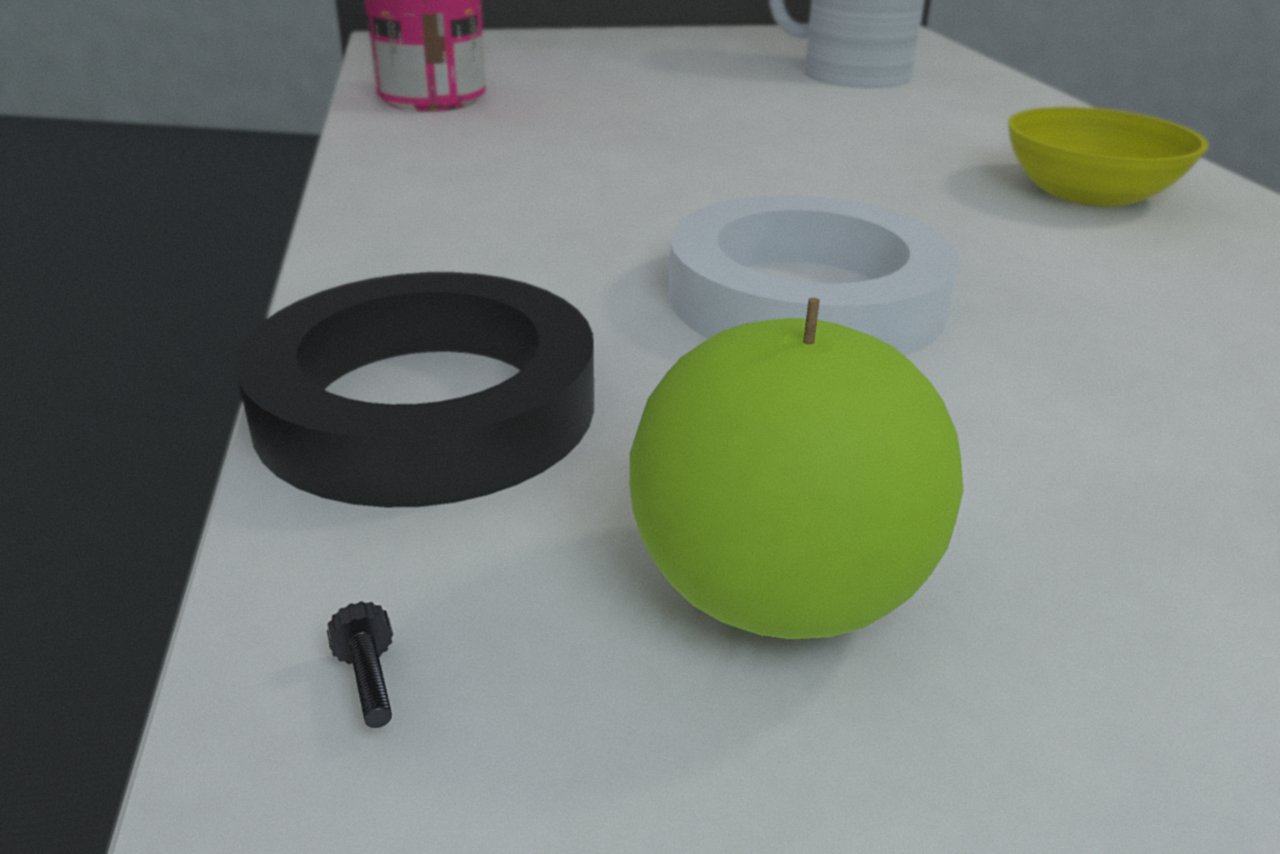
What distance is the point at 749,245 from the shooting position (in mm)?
425

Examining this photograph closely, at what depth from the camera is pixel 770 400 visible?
0.669ft

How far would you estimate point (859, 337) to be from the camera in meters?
0.22

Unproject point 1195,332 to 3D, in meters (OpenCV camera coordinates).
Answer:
(0.218, -0.037, 0.386)

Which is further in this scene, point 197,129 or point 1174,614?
point 197,129

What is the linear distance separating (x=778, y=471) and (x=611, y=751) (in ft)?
0.23

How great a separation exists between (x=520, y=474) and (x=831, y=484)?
119 mm

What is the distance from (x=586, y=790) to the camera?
202mm

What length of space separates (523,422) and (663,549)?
0.08 meters

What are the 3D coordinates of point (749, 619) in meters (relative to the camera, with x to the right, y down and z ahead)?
(0.024, 0.042, 0.215)

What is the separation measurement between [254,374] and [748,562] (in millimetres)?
171

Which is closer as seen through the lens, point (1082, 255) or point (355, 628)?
point (355, 628)

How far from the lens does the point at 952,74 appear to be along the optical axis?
2.450 ft

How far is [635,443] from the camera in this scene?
9.05 inches

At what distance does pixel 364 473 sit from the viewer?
0.902ft

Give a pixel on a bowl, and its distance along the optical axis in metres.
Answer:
(1107, 139), 0.542 metres

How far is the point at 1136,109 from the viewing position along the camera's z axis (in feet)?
9.45

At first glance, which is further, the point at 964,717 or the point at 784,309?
the point at 784,309
